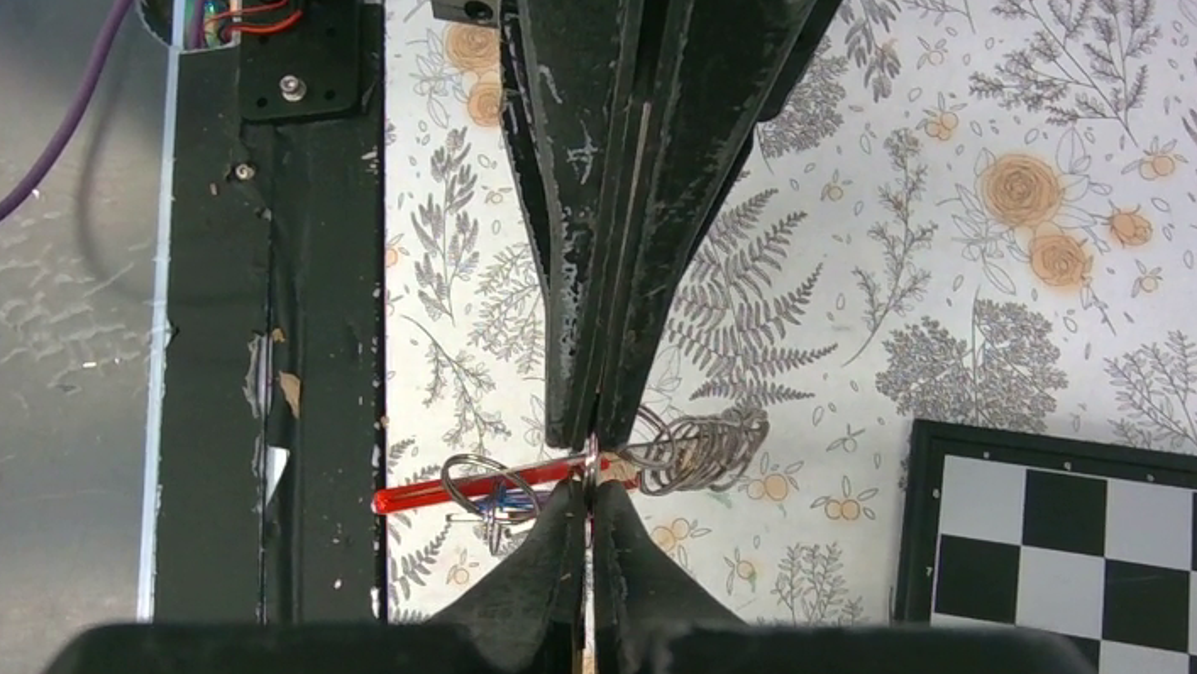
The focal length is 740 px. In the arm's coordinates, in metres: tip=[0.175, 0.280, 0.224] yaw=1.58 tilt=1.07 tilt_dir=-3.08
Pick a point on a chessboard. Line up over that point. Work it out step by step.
Chessboard: pixel (1089, 568)
Where the gripper would land: (635, 528)
Error right in the picture ≈ 0.201 m
Error up in the picture ≈ -0.020 m
Picture right, in the arm's axes = (cos(yaw), sin(yaw)) = (cos(1.58), sin(1.58)) = (-0.009, 1.000)
Picture up, in the arm's axes = (-sin(yaw), cos(yaw)) = (-1.000, -0.009)
Move = error right × picture right + error up × picture up = 0.201 × (-0.009, 1.000) + (-0.020) × (-1.000, -0.009) = (0.018, 0.201) m
Goal = tip + move = (0.175, 0.280) + (0.018, 0.201) = (0.193, 0.481) m
Length of the move = √(0.018² + 0.201²) = 0.202 m
Lined up already (within 0.02 m)? 0.202 ≥ 0.02, so no
